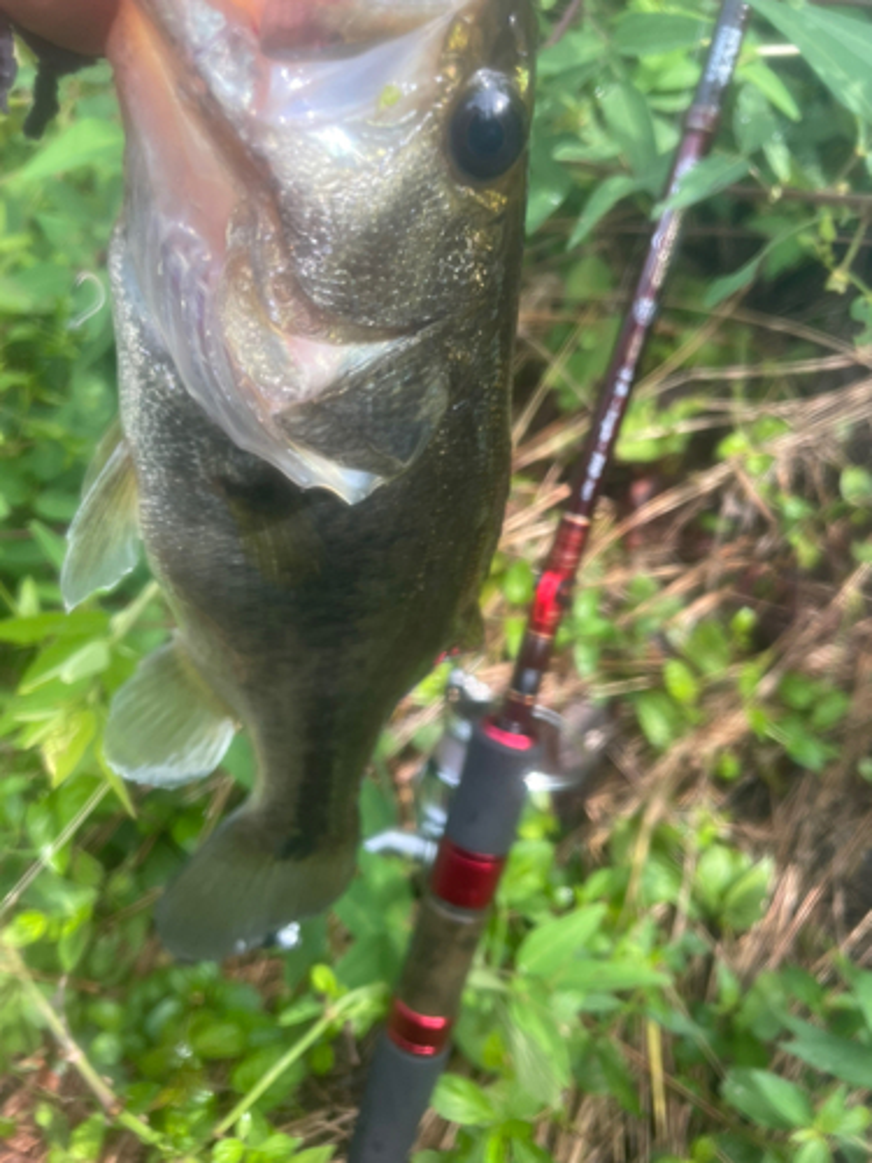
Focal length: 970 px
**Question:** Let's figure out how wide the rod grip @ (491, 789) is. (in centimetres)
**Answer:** Probably around 2cm.

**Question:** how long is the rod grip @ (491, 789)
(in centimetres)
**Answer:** About 4cm.

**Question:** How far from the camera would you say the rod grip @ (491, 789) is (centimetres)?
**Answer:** It's 35cm away.

